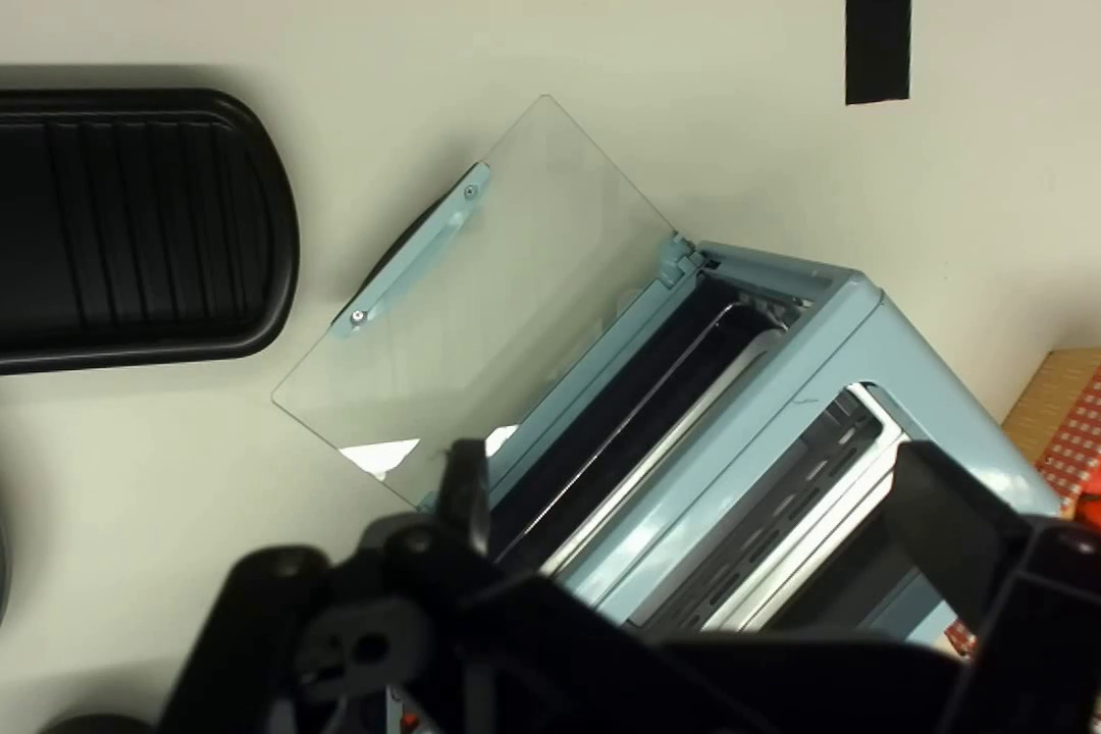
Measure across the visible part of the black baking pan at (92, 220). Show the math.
Real size: about 15.3 cm
Edges: (90, 91), (92, 366)
Size in the image = sqrt((92 - 90)^2 + (366 - 91)^2) = 275 px
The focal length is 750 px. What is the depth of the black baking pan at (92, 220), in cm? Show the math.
Distance from the camera = focal length * real size / size in the image = 750 * 15.3 / 275 = 41.7 cm
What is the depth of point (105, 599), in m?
0.496
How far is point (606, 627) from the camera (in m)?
0.089
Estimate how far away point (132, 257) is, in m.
0.446
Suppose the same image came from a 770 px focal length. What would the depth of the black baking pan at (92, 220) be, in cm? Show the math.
Distance from the camera = focal length * real size / size in the image = 770 * 15.3 / 275 = 42.8 cm
